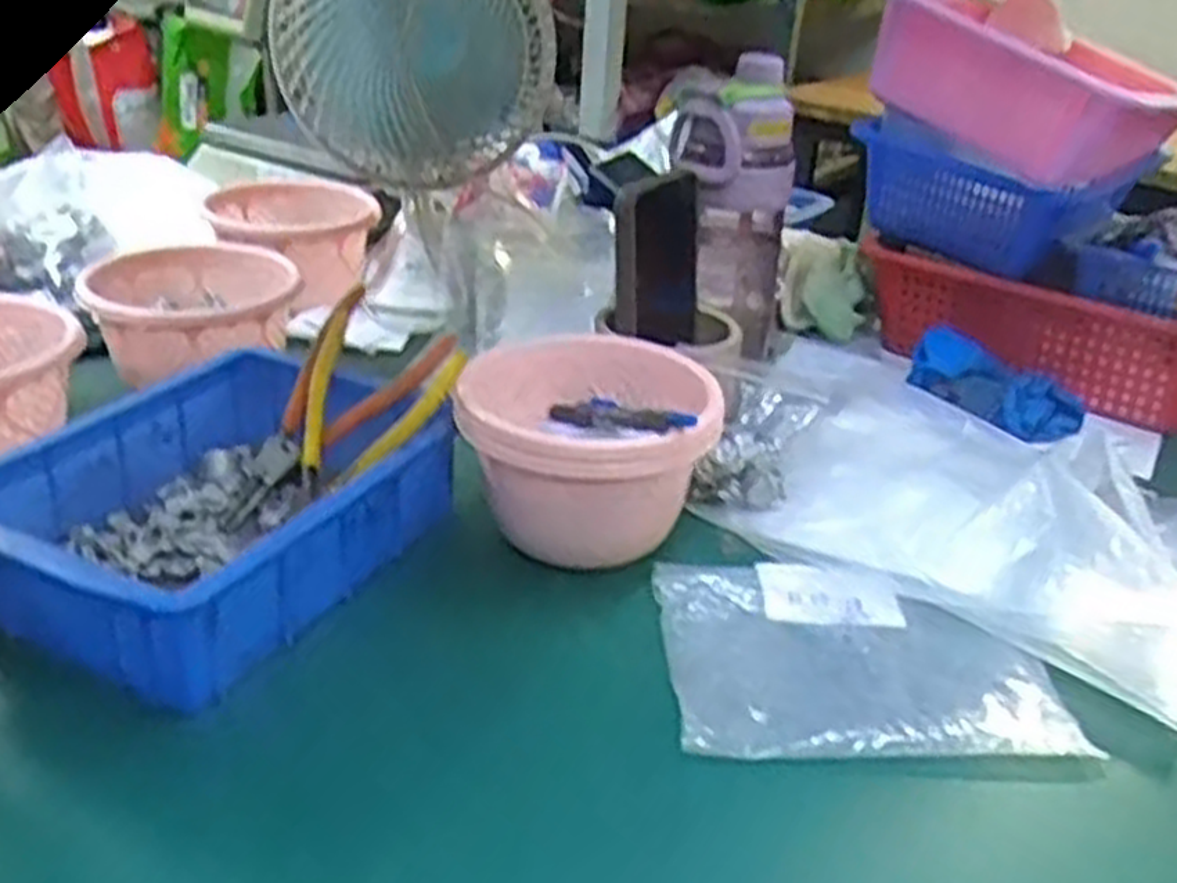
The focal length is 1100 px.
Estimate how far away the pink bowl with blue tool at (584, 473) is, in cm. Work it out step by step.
Edge pixels: (453, 417), (724, 417)
Physical size parallel to the image plane ≈ 16.1 cm
Size in pixels = 724 - 453 = 271 px
Distance = focal length × physical size / size in pixels = 1100 × 16.1 / 271 = 65.4 cm
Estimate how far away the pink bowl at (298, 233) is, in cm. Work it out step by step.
Edge pixels: (205, 214), (381, 214)
Physical size parallel to the image plane ≈ 15.8 cm
Size in pixels = 381 - 205 = 176 px
Distance = focal length × physical size / size in pixels = 1100 × 15.8 / 176 = 98.8 cm
